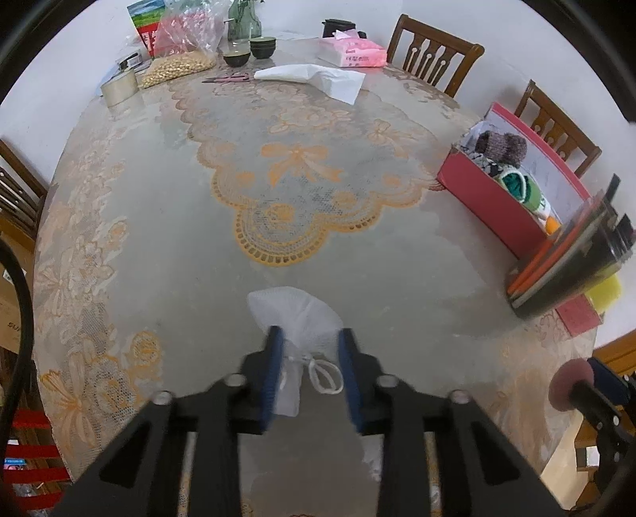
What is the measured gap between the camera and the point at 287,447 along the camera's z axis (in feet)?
0.386

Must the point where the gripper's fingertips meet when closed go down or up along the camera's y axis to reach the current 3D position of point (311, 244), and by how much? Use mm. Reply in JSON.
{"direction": "up", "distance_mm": 54}

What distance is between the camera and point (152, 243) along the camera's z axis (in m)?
0.171

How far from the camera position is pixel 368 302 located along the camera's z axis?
161mm

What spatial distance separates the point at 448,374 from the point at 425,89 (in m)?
0.562

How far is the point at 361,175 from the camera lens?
8.54 inches

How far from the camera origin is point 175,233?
0.579ft

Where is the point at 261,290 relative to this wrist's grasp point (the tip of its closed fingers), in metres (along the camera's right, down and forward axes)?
(-0.030, -0.022, 0.028)

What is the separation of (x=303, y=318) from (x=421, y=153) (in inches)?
9.71

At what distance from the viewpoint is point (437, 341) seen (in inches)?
5.96

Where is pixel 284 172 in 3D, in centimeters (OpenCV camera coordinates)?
(-2.2, -9.1, 21.1)

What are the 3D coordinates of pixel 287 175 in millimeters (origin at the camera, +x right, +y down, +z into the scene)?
(-18, -87, 209)

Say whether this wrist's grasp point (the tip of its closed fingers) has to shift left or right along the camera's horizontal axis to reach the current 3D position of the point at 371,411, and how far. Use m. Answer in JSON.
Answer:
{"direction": "right", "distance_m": 0.021}

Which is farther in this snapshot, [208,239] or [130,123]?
[130,123]

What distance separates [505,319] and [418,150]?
21.4 centimetres

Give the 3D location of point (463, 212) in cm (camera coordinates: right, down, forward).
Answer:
(16.1, -6.0, 20.9)

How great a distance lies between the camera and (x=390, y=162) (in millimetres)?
230

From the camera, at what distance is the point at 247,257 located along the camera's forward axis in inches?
6.71

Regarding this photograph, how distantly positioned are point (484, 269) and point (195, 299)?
9.51 inches

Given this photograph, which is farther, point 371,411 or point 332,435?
point 332,435

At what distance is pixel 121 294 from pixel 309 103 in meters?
0.318

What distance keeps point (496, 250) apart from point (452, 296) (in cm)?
9.1

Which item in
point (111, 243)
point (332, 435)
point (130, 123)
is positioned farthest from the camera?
point (130, 123)

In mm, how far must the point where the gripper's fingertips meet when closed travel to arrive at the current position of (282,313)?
18

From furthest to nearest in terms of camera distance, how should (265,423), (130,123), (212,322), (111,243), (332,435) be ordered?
(130,123) > (111,243) > (212,322) > (332,435) > (265,423)

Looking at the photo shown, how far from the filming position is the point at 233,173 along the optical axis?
0.682ft

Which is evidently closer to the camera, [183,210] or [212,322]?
[212,322]
